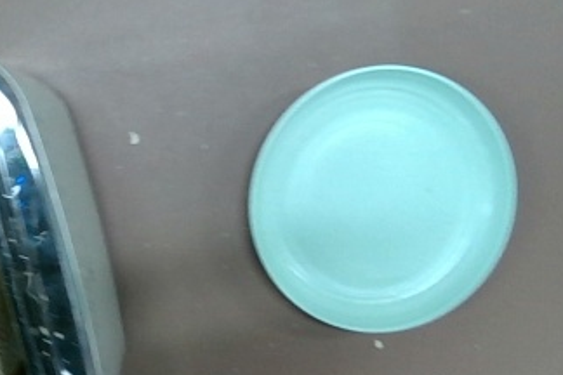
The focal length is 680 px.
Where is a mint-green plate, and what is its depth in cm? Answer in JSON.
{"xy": [384, 191], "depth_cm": 51.3}
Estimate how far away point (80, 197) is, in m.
0.433
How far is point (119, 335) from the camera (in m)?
0.485
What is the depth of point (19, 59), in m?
0.491
